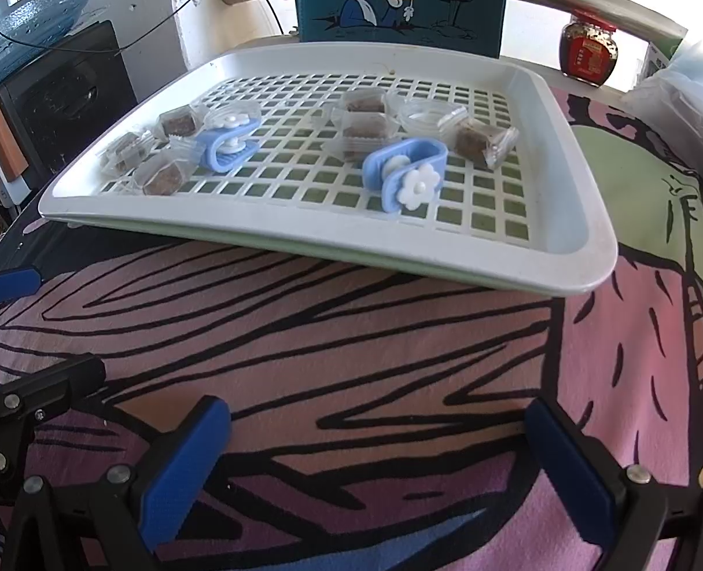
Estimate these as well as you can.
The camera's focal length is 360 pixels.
Any idea how far point (x=224, y=167) is from point (x=543, y=391)?
[A] 186 mm
[B] 105 mm
Answer:
[A]
Any idea how far point (x=317, y=288) is from point (x=304, y=316)?
Answer:
14 mm
Any idea how far point (x=348, y=110) is from point (x=633, y=279)?
[A] 123 mm
[B] 184 mm
Answer:
[B]
Tell me which of point (x=269, y=217) and point (x=348, y=110) sits nearer to the lens.
[A] point (x=269, y=217)
[B] point (x=348, y=110)
Answer:
[A]
I want to know how far point (x=543, y=391) is from the camera.
[A] 110 mm
[B] 61 mm
[C] 34 mm
Answer:
[A]
How far is point (x=224, y=167) from me, looking through this camera?
[A] 88 mm
[B] 180 mm
[C] 365 mm
[D] 741 mm
Answer:
[B]
